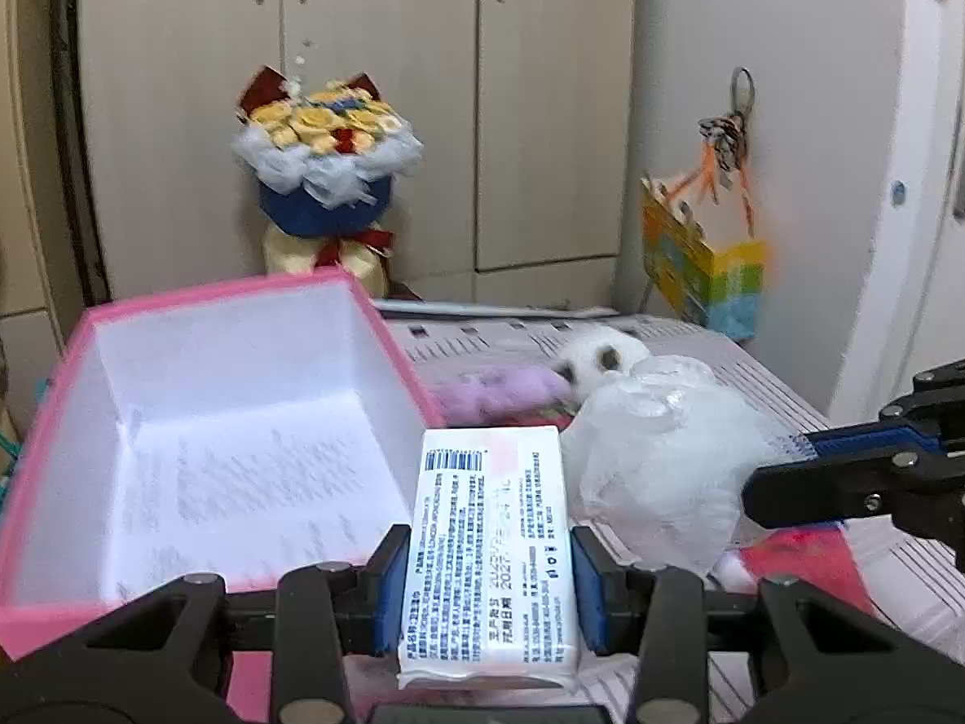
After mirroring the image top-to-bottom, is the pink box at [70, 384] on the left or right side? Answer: left
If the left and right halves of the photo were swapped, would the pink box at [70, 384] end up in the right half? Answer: yes
